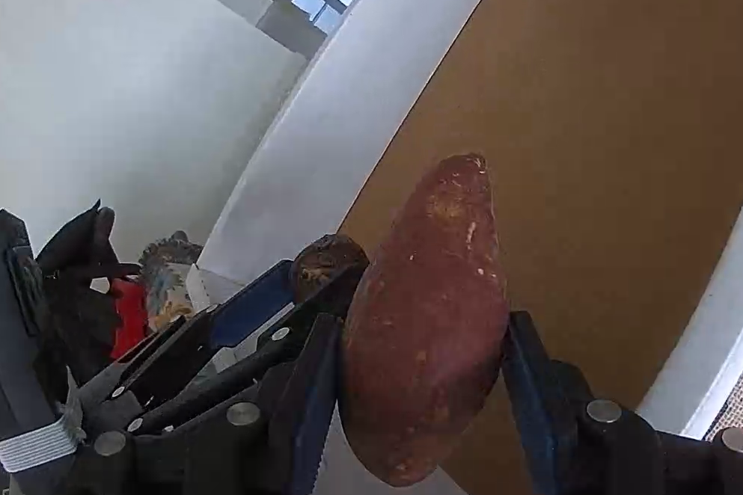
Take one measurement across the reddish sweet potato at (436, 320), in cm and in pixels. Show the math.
Real size ≈ 3.7 cm
Edge pixels: (351, 306), (503, 331)
Size in the image = sqrt((503 - 351)^2 + (331 - 306)^2) = 154 px
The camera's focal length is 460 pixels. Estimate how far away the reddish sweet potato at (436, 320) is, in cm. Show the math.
Distance from the camera = focal length * real size / size in the image = 460 * 3.7 / 154 = 11.1 cm
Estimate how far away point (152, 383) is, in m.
0.162
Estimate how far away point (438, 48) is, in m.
0.355
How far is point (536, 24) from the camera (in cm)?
31.0
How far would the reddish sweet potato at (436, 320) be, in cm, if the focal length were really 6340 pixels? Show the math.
Distance from the camera = focal length * real size / size in the image = 6340 * 3.7 / 154 = 152.3 cm
